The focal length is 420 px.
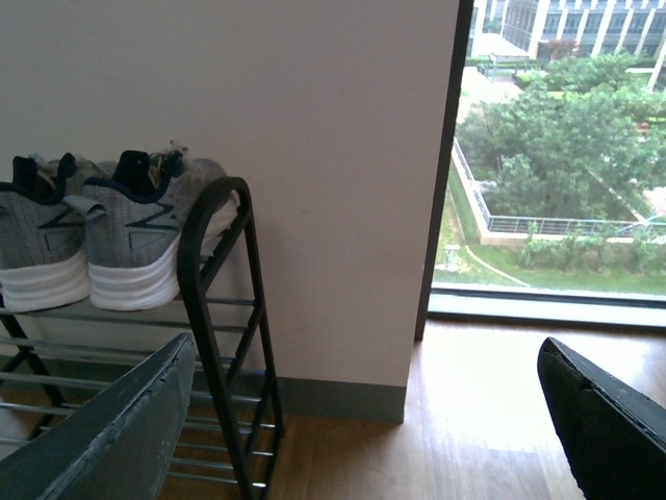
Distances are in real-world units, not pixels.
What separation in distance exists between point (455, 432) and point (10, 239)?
81.1cm

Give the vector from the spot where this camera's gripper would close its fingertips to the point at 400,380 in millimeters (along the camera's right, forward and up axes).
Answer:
(112, 643, -203)

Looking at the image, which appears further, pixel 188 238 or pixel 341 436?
pixel 341 436

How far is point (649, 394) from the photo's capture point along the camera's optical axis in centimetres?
92.9

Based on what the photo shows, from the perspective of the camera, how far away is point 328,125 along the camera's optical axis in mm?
502

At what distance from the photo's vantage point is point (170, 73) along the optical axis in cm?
47.7

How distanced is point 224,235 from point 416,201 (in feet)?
0.831

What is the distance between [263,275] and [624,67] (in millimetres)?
792

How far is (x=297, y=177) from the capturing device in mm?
535

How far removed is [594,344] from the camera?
1.047m

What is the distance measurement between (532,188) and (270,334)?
2.196ft

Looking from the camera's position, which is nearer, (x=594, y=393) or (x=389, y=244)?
(x=594, y=393)

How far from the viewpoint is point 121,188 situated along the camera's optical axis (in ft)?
1.141

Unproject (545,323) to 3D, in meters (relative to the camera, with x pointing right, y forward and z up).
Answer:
(0.574, 1.113, -0.185)

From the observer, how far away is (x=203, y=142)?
0.514m

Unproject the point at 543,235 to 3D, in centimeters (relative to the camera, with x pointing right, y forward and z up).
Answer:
(51.0, 100.0, 4.6)

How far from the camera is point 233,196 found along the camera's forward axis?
497 millimetres

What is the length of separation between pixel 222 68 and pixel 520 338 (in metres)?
0.958

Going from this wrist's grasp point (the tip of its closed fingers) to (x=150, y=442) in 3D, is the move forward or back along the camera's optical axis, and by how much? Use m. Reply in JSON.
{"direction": "back", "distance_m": 0.020}

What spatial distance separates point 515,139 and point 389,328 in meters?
0.508

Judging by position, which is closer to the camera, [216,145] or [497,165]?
[216,145]

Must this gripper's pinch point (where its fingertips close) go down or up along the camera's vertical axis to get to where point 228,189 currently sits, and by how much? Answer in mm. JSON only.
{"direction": "up", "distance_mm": 94}

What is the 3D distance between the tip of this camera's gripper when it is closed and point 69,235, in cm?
37.8

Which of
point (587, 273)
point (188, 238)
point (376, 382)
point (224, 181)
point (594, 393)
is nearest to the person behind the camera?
point (594, 393)

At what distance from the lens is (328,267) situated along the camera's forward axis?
0.608 meters

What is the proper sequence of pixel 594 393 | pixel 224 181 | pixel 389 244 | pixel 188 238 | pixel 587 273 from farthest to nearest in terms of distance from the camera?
pixel 587 273 > pixel 389 244 > pixel 224 181 > pixel 188 238 > pixel 594 393

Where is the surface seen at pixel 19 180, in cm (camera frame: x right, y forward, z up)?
(-28.4, 37.1, 6.7)
